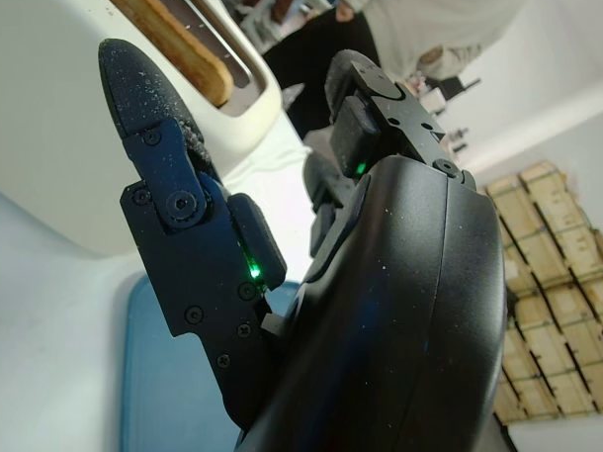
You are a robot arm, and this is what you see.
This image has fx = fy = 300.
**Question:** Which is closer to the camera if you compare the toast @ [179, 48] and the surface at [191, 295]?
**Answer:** Closer: the surface at [191, 295]

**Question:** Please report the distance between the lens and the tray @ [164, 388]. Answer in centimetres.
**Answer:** Looks like 21.4 centimetres.

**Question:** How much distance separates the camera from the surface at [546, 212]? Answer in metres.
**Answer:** Roughly 2.224 metres.

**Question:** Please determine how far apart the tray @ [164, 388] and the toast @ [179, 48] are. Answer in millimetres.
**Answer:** Roughly 222 millimetres.

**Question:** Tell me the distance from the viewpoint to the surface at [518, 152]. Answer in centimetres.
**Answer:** That's 247.5 centimetres.

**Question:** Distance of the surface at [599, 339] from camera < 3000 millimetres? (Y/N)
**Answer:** Y

